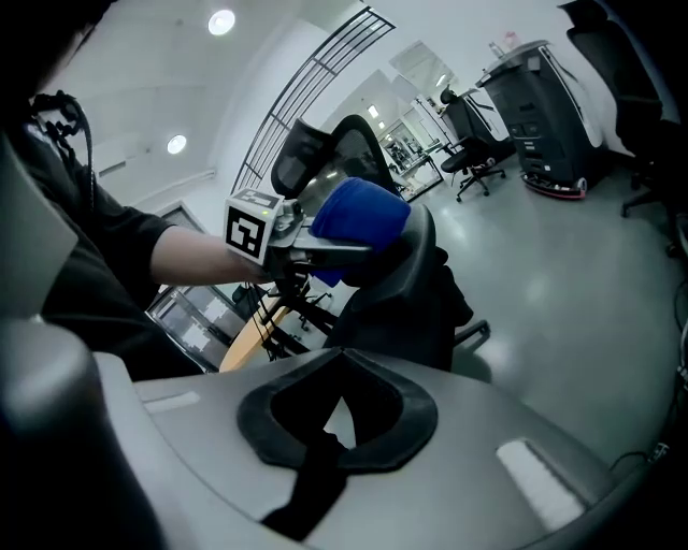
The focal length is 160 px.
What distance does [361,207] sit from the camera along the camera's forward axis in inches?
7.17

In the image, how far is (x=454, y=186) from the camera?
2.078 m

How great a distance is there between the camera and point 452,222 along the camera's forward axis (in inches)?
61.11

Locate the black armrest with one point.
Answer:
[404,285]

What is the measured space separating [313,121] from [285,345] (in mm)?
3852

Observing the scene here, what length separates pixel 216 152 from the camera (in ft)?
11.479

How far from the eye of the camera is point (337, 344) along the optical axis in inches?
22.58

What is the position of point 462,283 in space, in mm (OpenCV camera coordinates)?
(842, 111, 1005)

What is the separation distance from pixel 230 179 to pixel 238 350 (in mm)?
5385

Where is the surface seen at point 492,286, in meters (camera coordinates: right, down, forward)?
(0.917, 0.116, 0.794)

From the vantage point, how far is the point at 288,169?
58.0 cm

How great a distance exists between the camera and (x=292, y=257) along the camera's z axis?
202 millimetres

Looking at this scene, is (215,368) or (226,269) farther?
(215,368)

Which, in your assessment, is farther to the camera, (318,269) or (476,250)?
(476,250)

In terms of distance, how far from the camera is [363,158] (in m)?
0.417

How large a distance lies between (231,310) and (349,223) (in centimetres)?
477.4

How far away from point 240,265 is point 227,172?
5.825m

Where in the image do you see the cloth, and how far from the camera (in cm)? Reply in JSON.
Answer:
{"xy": [361, 214], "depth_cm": 18.6}

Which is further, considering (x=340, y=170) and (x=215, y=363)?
(x=215, y=363)
